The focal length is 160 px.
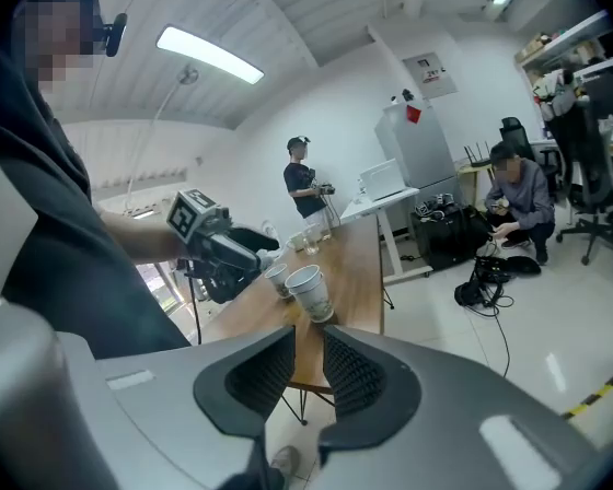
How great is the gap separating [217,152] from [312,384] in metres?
3.66

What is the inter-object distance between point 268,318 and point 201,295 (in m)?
4.00

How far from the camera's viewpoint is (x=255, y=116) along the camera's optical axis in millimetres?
2227

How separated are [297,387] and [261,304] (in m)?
0.33

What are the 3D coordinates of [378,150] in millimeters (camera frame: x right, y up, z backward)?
(905, 1202, -1824)

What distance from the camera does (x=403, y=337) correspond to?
0.88 m

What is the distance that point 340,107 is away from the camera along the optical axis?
177.5 cm

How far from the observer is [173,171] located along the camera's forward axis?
2.84 meters

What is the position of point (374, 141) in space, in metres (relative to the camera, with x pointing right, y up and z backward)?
(0.862, 1.312, -1.798)

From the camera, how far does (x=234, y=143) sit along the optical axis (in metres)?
2.54

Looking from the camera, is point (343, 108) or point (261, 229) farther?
point (261, 229)

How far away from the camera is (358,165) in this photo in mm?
1995

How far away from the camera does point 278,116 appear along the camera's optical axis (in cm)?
210.8

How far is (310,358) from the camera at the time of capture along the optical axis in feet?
0.81

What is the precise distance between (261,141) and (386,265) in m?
2.56

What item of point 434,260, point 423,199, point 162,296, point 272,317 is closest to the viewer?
point 272,317

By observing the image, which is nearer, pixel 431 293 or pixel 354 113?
pixel 431 293

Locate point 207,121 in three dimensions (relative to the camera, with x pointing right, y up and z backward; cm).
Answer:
(-153.4, 189.1, -197.3)

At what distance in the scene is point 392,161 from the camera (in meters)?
1.07

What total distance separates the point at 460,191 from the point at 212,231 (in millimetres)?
2041

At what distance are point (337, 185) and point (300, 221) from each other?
79.5 centimetres

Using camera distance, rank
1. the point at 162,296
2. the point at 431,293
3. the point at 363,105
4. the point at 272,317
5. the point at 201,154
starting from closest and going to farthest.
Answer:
the point at 272,317 < the point at 431,293 < the point at 363,105 < the point at 201,154 < the point at 162,296

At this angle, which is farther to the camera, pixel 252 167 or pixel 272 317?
pixel 252 167
